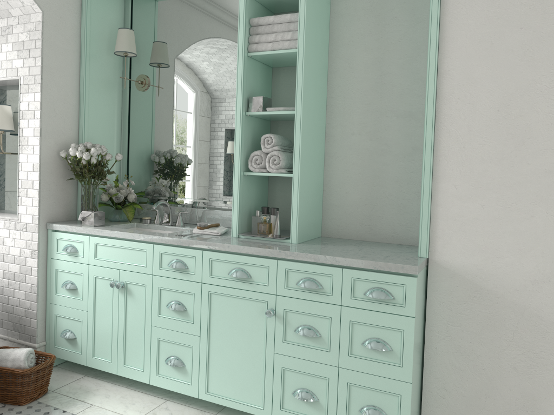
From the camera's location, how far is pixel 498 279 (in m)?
2.61

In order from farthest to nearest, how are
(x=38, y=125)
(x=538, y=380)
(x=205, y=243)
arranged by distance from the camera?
(x=38, y=125), (x=205, y=243), (x=538, y=380)

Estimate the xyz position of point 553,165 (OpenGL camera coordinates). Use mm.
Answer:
(1434, 116, -2484)

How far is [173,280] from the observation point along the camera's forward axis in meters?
3.19

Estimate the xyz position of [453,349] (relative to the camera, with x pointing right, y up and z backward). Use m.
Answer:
(1.00, -0.92, -2.72)

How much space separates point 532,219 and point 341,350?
125 centimetres

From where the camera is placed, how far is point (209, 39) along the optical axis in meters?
3.89

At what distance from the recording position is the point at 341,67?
341cm

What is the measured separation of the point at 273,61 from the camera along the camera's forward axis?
3.44 m

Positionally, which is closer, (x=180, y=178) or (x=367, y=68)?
(x=367, y=68)

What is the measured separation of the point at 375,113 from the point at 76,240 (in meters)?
2.38

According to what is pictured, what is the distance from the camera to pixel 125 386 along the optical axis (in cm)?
349

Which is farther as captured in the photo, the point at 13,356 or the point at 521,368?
the point at 13,356

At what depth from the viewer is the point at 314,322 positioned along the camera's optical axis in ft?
9.08

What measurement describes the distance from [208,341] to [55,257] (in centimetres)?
146

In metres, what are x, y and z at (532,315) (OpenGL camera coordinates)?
(1.35, -0.68, -2.54)

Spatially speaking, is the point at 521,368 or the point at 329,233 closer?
the point at 521,368

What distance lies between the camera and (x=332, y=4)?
344 centimetres

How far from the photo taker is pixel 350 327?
266cm

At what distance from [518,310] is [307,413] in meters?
1.31

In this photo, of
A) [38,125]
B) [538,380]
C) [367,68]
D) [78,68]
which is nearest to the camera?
[538,380]

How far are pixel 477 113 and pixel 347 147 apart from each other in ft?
3.22

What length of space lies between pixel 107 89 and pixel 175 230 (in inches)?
55.2
